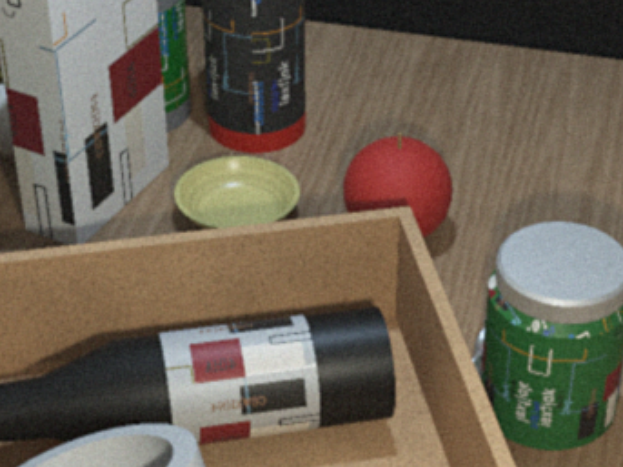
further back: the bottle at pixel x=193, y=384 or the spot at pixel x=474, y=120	the spot at pixel x=474, y=120
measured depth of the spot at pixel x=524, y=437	0.828 meters
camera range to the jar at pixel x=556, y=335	0.783 meters
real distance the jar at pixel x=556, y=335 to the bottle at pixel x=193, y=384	0.182 meters
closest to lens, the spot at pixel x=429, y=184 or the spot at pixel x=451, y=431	the spot at pixel x=451, y=431
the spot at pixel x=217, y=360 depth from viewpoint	0.805 meters
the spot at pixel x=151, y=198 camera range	1.019 meters
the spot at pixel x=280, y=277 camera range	0.887 meters
